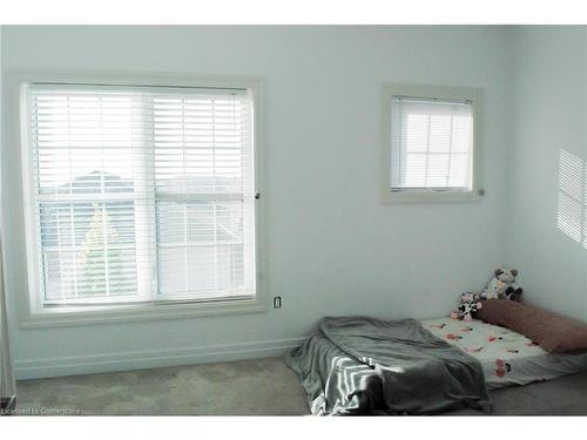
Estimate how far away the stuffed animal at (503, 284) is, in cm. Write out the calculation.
Endpoints: (480, 292), (523, 292)
Actual span: about 36.6 cm
Span in pixels = 523 - 480 = 43 px
Focal length: about 450 px
Depth = focal length * actual span / span in pixels = 450 * 36.6 / 43 = 383.0 cm
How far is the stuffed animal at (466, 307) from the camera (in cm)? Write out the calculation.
Endpoints: (475, 292), (460, 320)
Actual span: about 26.6 cm
Span in pixels = sqrt((475 - 460)^2 + (320 - 292)^2) = 32 px
Depth = focal length * actual span / span in pixels = 450 * 26.6 / 32 = 374.1 cm
